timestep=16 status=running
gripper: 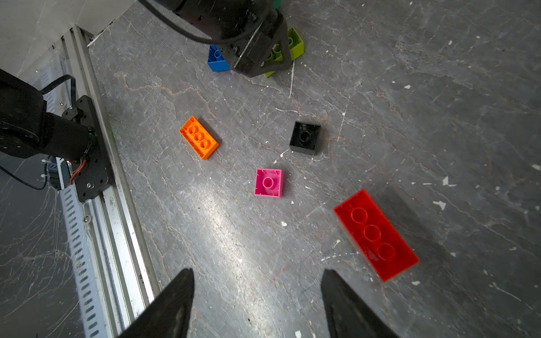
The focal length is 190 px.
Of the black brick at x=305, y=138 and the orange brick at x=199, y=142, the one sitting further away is the orange brick.
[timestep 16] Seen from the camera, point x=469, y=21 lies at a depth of 228 mm.
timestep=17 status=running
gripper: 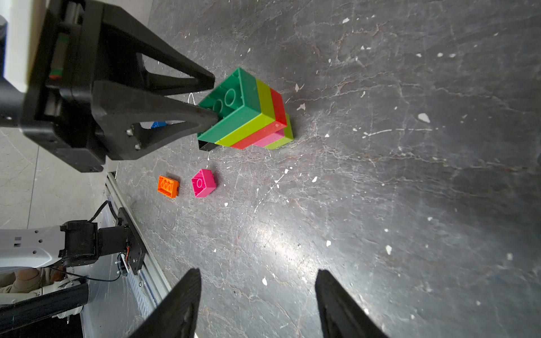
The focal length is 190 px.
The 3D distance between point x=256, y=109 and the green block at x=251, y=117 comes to 8 mm.
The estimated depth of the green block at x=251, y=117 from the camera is 158 mm.
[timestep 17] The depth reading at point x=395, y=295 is 157 mm.
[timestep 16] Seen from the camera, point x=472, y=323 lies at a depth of 178 mm.
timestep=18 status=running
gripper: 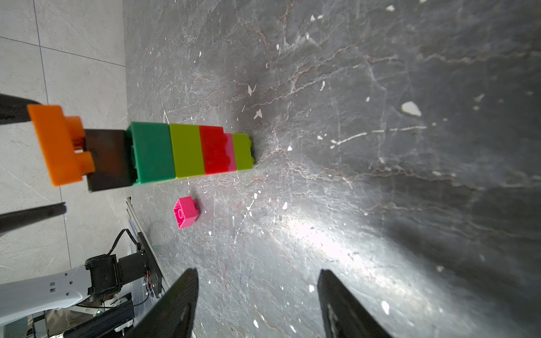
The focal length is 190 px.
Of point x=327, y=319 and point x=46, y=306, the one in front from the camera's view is point x=327, y=319.
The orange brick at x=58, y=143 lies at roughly 82 mm from the camera.
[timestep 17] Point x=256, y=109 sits 153 mm from the camera.
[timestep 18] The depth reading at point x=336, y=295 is 74 mm.
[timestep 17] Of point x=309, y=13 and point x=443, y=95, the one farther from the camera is point x=309, y=13.
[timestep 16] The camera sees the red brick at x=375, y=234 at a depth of 160 mm.
